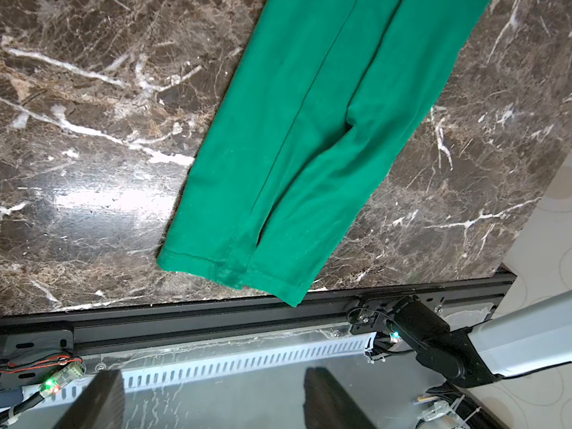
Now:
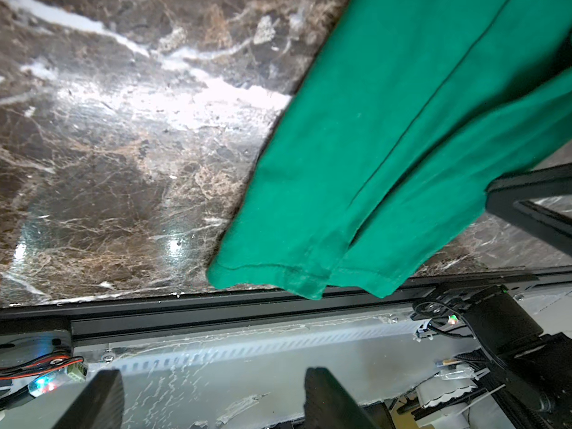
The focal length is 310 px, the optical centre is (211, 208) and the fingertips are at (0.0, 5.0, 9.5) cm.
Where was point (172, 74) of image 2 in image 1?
[134, 151]
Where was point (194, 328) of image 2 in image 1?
[166, 340]
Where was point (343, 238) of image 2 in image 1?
[252, 240]
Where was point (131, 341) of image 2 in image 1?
[118, 352]
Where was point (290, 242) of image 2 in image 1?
[216, 240]
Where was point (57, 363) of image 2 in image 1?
[62, 362]
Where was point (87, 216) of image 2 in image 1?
[89, 236]
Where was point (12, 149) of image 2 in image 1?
[52, 194]
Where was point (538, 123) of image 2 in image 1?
[353, 167]
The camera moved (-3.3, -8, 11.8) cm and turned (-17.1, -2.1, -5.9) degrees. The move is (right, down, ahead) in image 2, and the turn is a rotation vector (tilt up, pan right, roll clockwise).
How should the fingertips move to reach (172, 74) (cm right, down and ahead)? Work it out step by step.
Match in image 1: (134, 151)
Lens distortion: small
Corrected for the turn = (134, 151) rotated by (17.1, 2.1, 5.9) degrees = (150, 39)
Shift in y = 39 - 74 = -35 px
Pixels from centre = 39 - 208 = -169 px
Depth = (focal length × move down - pixels from centre × move ahead) / shift = (310 × (-8) - (-169) × 11.8) / (-35) = (-2480 - (-1994.2)) / (-35) = -485.8 / (-35) = 13.9 cm
Right of the camera ≈ -1.8 cm
Down from the camera ≈ -5.7 cm
Offset = (right, down, depth) - fingertips = (-1.8, -5.7, 13.9) - (0.0, 5.0, 9.5) = (-1.8, -10.7, 4.4) cm
Would the fingertips close on that exact spot? no
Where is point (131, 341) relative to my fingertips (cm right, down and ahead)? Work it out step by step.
Match in image 1: (118, 352)
Lens distortion: small
Corrected for the turn = (118, 352) rotated by (17.1, 2.1, 5.9) degrees = (129, 241)
Shift in y = 241 - 341 = -100 px
Pixels from centre = 241 - 208 = 33 px
Depth = (focal length × move down - pixels from centre × move ahead) / shift = (310 × (-8) - 33 × 11.8) / (-100) = (-2480 - 389.4) / (-100) = -2869.4 / (-100) = 28.7 cm
Right of the camera ≈ -7.4 cm
Down from the camera ≈ 11.5 cm
Offset = (right, down, depth) - fingertips = (-7.4, 11.5, 28.7) - (0.0, 5.0, 9.5) = (-7.4, 6.5, 19.2) cm
Would the fingertips close on that exact spot? no
